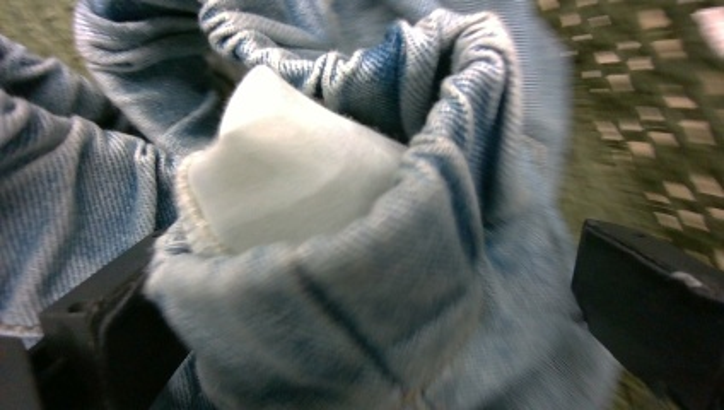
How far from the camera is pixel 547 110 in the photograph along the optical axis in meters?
0.163

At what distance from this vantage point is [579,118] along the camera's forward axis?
0.164m

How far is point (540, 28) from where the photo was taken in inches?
6.60
